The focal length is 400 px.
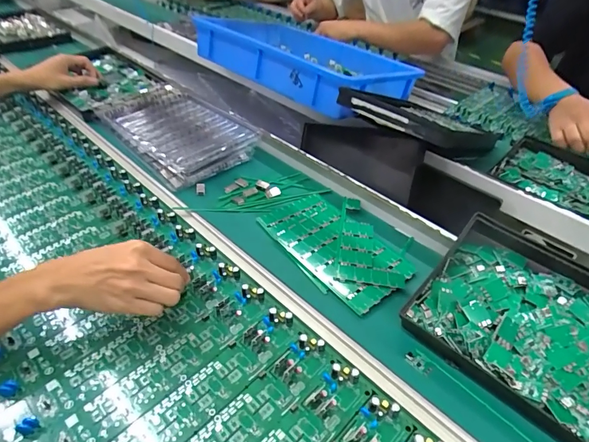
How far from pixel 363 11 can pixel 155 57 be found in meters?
0.719

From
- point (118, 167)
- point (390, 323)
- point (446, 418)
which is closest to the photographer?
point (446, 418)

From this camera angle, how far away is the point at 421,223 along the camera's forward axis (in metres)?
0.533

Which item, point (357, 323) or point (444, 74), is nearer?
point (357, 323)

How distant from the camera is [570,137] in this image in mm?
690

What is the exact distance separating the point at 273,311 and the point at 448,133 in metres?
0.337

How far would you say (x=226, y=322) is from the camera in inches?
17.98

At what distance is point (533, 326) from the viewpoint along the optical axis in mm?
411

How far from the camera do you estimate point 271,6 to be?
155.4 centimetres

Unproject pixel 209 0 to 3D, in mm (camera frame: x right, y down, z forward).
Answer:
(-341, -881, 1580)

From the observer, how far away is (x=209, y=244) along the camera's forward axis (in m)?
0.546

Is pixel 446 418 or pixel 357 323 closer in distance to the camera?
pixel 446 418

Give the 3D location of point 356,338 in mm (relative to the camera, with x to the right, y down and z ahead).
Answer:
(69, 131, 443)

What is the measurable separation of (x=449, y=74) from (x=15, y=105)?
106.9cm

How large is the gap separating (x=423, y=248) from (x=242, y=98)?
2.253 ft

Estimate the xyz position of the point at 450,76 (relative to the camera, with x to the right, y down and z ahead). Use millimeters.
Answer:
(442, -410, 1122)

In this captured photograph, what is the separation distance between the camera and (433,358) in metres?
0.420

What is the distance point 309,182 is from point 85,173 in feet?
1.187

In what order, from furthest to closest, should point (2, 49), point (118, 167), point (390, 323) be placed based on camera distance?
1. point (2, 49)
2. point (118, 167)
3. point (390, 323)

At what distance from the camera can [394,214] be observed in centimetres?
56.0

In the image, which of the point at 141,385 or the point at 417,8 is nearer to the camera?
the point at 141,385

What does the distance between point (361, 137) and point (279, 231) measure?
0.827ft

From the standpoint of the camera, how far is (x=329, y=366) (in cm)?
42.4
